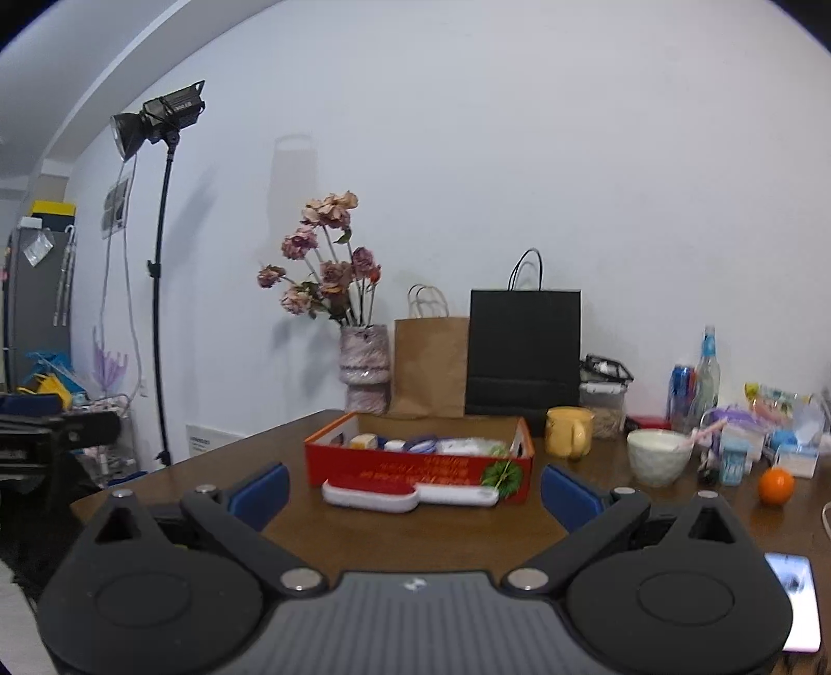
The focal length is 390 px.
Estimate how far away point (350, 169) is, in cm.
103.3
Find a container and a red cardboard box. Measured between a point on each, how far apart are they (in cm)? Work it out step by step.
Container: at (601, 397), depth ≈ 77.3 cm
Red cardboard box: at (327, 453), depth ≈ 54.0 cm
Difference in the image plane ≈ 53.3 cm
Depth difference = 77.3 − 54.0 = 23.3 cm
Total distance = √(difference in the image plane² + depth difference²) = √(53.3² + 23.3²) = 58.2 cm
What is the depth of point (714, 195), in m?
0.687
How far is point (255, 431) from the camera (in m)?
1.275
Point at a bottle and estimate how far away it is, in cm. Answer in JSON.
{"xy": [708, 373], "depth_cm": 71.6}
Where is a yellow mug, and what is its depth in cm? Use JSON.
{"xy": [566, 425], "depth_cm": 67.5}
